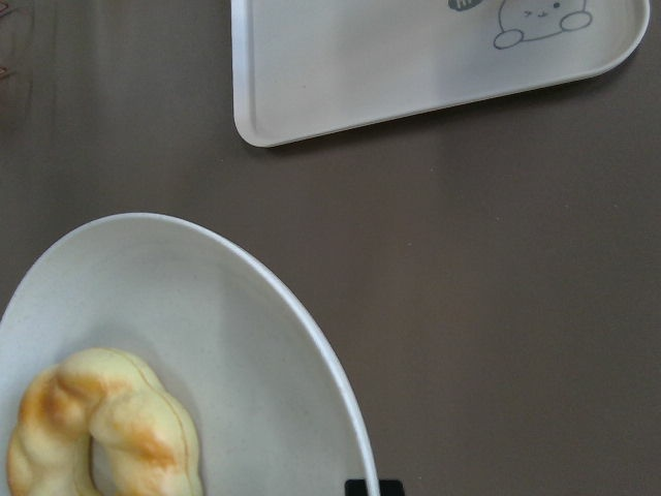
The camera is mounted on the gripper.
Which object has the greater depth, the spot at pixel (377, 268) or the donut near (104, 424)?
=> spot at pixel (377, 268)
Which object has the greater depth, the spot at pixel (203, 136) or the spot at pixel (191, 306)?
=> spot at pixel (203, 136)
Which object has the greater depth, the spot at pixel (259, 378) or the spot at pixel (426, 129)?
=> spot at pixel (426, 129)
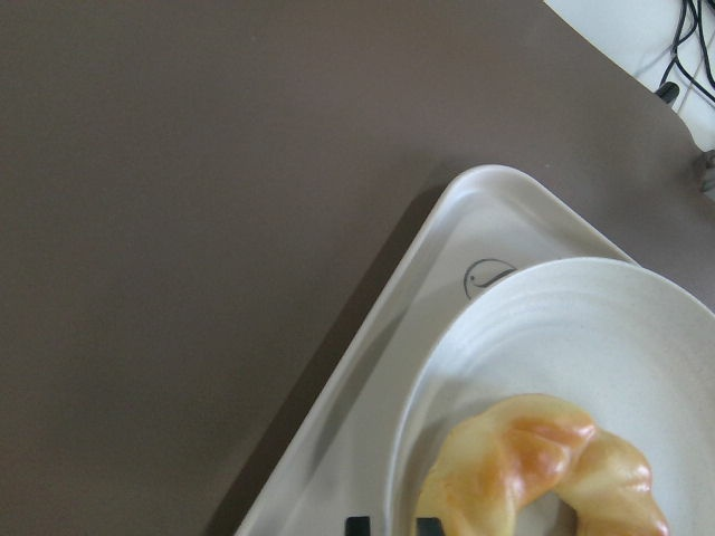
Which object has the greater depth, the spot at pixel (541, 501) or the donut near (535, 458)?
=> spot at pixel (541, 501)
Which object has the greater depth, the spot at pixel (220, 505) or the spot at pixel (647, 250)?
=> spot at pixel (647, 250)
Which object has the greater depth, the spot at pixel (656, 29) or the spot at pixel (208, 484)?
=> spot at pixel (656, 29)
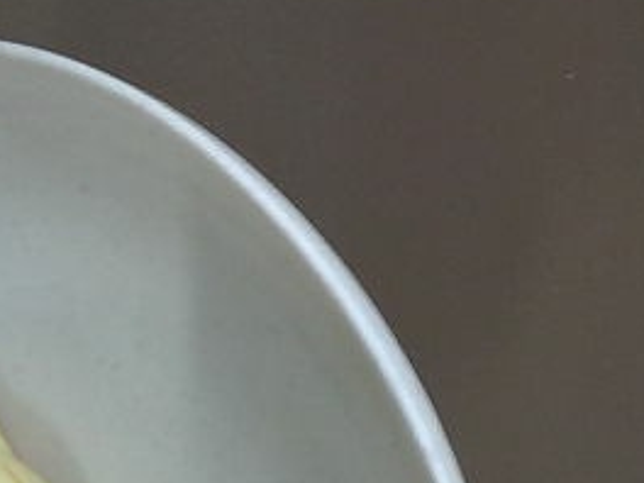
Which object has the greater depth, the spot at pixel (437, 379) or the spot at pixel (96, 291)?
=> spot at pixel (437, 379)
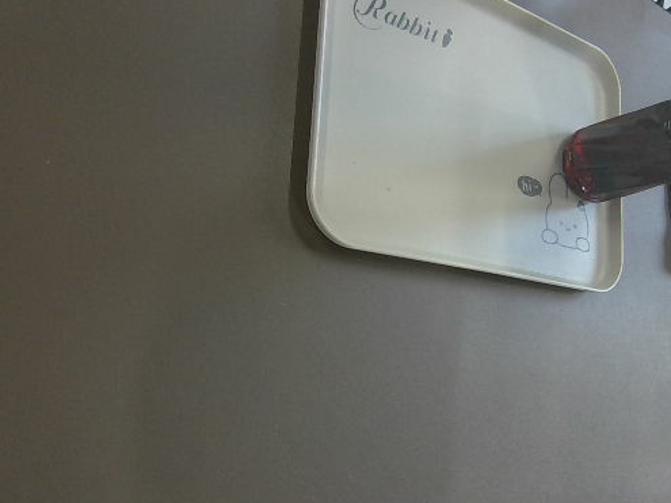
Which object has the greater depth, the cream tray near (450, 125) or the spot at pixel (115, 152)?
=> cream tray near (450, 125)
